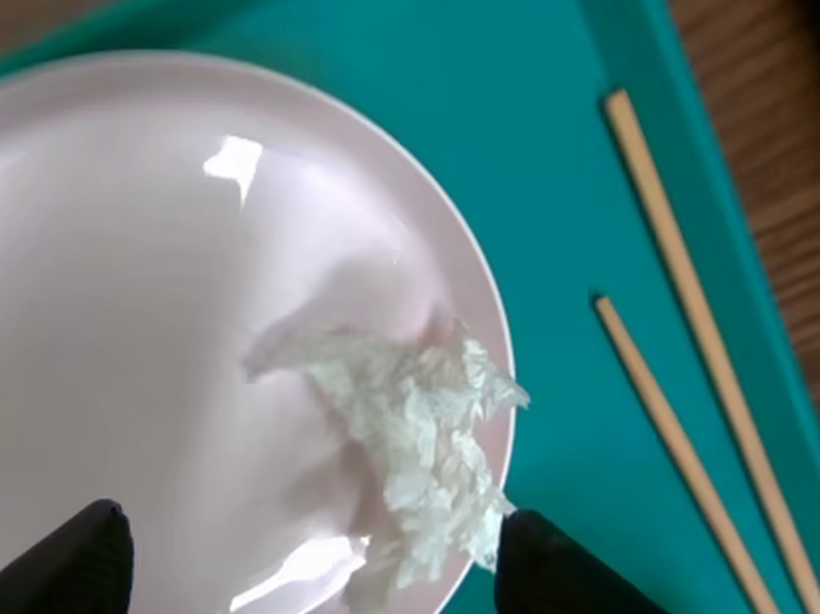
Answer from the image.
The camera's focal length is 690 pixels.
### Does the plate at [148, 207] have to shift right to be in line with the gripper, which stays put? Return JSON.
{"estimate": true}

### Advancing 7.3 inches: do the gripper fingertips pass the plate at [148, 207]? Return JSON.
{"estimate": true}

### quick one: gripper goes right, does it move away from the teal tray at [469, 15]? Return JSON.
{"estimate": false}

### Down or up: in the picture, where is the teal tray at [469, 15] compared with the plate at [148, 207]? Return JSON.
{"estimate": "up"}

